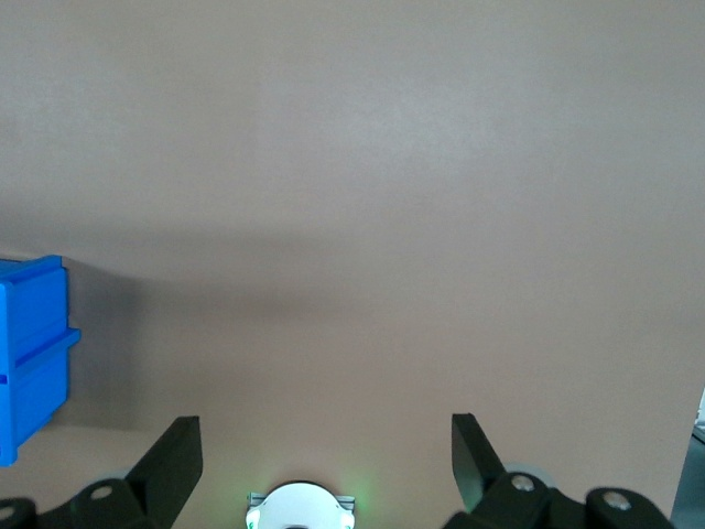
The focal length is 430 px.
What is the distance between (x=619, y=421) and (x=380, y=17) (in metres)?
0.763

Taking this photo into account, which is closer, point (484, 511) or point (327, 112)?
point (484, 511)

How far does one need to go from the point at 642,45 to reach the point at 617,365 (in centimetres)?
49.5

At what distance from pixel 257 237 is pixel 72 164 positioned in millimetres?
287

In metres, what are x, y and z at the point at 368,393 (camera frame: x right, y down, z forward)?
(0.022, 0.213, 0.711)

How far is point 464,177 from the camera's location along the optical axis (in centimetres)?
63.7

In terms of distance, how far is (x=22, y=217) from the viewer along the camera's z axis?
63.2 cm

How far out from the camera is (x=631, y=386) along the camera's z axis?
2.365 ft

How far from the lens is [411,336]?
690mm

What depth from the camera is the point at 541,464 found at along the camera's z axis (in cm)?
75.0

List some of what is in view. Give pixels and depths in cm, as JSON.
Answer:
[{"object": "bin", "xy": [33, 343], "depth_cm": 58.9}]

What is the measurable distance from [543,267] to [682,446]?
0.433 m

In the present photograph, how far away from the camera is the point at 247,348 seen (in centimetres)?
68.7

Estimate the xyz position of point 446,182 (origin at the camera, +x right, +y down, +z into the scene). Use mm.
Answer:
(137, -126, 638)

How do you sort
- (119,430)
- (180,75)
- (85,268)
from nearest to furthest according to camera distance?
(180,75)
(85,268)
(119,430)

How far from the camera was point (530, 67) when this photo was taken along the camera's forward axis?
60.5 cm

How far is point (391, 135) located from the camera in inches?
24.45

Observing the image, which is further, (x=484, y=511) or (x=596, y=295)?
(x=596, y=295)
